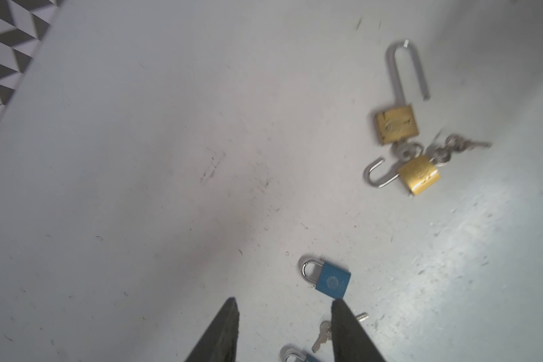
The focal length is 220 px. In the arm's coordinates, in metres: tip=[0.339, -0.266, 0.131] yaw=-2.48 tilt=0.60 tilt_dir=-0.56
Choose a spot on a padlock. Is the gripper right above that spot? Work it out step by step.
Padlock: at (332, 284)
Spot straight below the gripper: (307, 254)
Gap right in the picture ~ 0.021 m
Gap up in the picture ~ -0.020 m
Picture right, in the arm's axes = (cos(yaw), sin(yaw)) = (cos(-2.48), sin(-2.48)) = (-0.789, -0.614)
Picture up, in the arm's axes = (-sin(yaw), cos(yaw)) = (0.614, -0.789)
Move = gap right * picture right + gap up * picture up = 0.021 * (-0.789, -0.614) + (-0.020) * (0.614, -0.789) = (-0.029, 0.003) m
Goal = tip + move = (0.339, -0.266) + (-0.029, 0.003) = (0.310, -0.263) m
Distance to move = sqrt((-0.029)**2 + 0.003**2) = 0.029 m
Lined up (within 0.02 m)? 0.029 >= 0.02, so no
